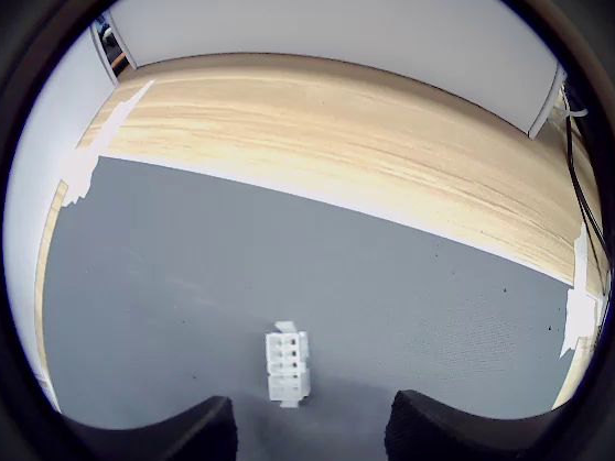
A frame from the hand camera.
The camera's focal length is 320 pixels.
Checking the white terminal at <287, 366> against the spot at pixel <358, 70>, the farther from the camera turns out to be the spot at pixel <358, 70>.
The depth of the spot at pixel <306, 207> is 13.0 cm.
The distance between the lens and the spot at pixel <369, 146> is 13.8 cm.
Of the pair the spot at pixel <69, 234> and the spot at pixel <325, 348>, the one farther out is the spot at pixel <69, 234>.
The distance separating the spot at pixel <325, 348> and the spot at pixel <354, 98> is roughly 12.3 cm.
